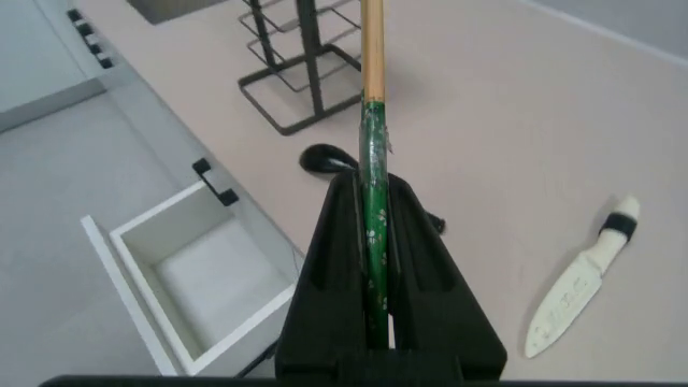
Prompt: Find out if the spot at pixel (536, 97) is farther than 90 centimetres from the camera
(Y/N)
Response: N.

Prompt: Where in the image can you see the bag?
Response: Can't see any bag.

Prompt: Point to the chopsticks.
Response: (372, 161)

